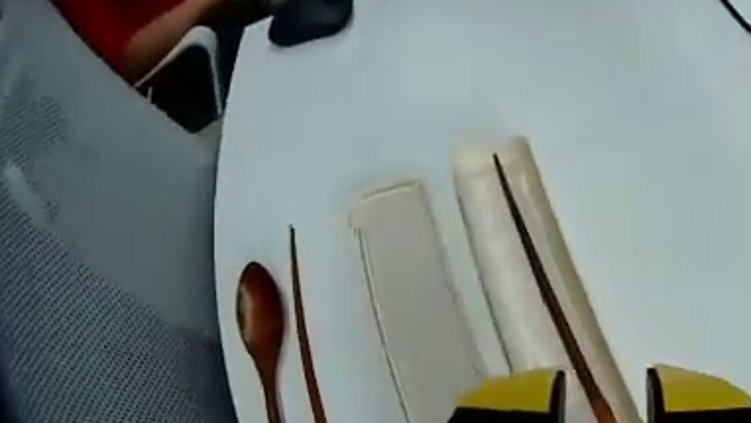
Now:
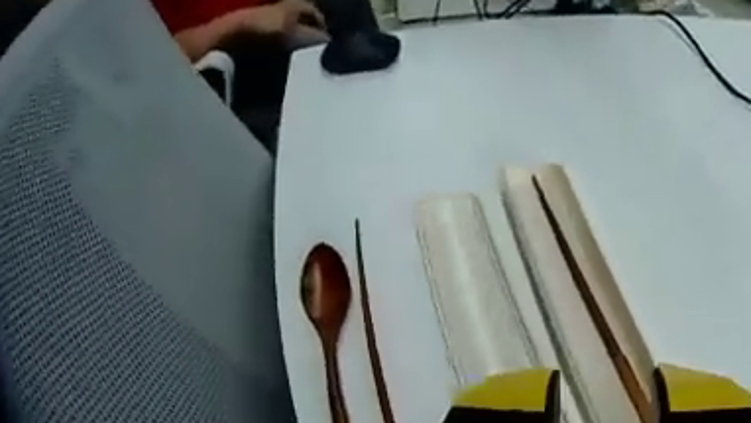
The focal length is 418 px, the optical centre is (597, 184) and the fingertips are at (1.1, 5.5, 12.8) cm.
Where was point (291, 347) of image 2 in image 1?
[234, 377]
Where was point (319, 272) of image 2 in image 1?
[251, 295]
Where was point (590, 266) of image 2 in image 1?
[556, 264]
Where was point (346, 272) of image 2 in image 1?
[279, 294]
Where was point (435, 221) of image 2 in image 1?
[376, 219]
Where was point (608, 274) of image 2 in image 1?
[577, 280]
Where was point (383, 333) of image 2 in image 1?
[320, 357]
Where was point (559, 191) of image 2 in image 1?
[523, 173]
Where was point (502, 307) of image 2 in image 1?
[449, 320]
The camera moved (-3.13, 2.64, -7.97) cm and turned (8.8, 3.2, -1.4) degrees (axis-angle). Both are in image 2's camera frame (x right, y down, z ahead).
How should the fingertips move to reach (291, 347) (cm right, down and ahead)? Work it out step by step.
In image 1: (234, 377)
Lens distortion: too large to triangulate
Depth ≈ 21.3 cm
Right of the camera ≈ -21.0 cm
Down from the camera ≈ 11.2 cm
Offset = (right, down, depth) - fingertips = (-21.0, 11.2, 21.3) - (1.1, 5.5, 12.8) = (-22.1, 5.7, 8.5) cm
Between the fingers? no
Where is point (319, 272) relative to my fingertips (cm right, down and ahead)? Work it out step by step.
In image 1: (251, 295)
Lens distortion: too large to triangulate
Depth ≈ 24.2 cm
Right of the camera ≈ -19.6 cm
Down from the camera ≈ 6.2 cm
Offset = (right, down, depth) - fingertips = (-19.6, 6.2, 24.2) - (1.1, 5.5, 12.8) = (-20.7, 0.7, 11.4) cm
Between the fingers? no
